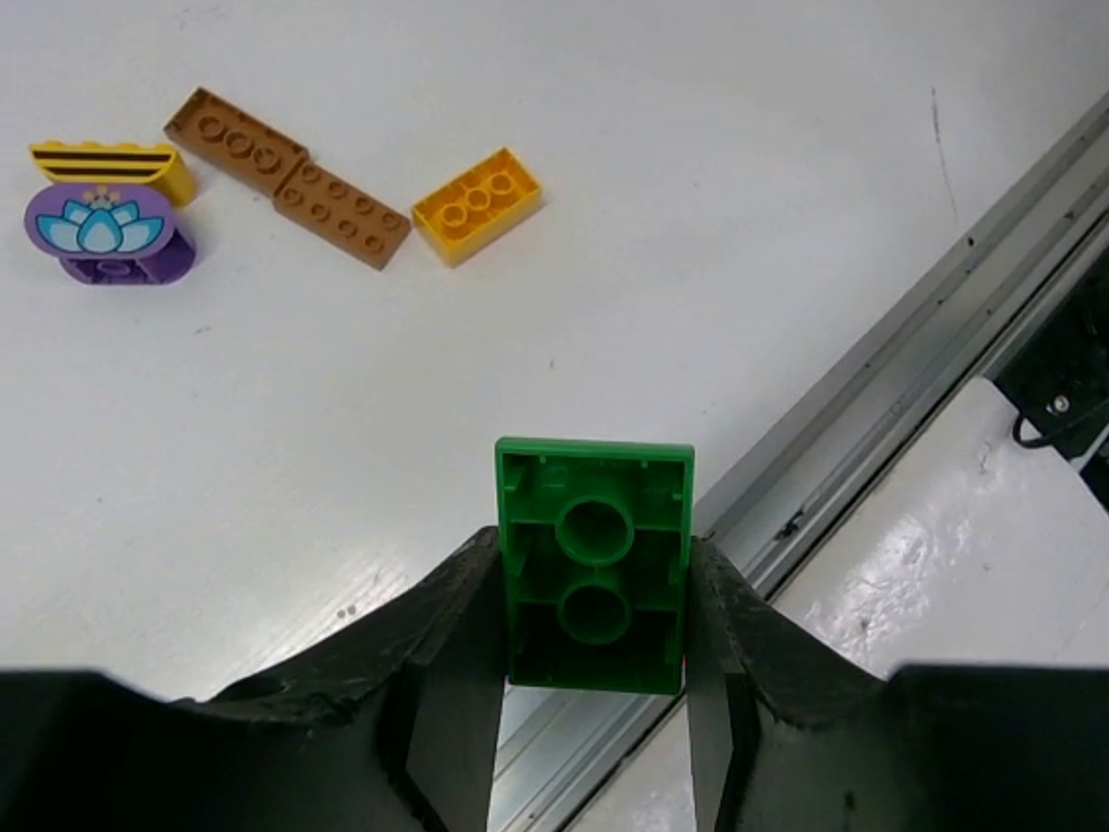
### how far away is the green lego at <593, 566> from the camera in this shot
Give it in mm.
129

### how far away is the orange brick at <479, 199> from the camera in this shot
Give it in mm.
413

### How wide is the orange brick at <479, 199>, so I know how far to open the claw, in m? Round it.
0.04

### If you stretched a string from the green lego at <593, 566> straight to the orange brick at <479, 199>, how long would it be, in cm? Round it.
33

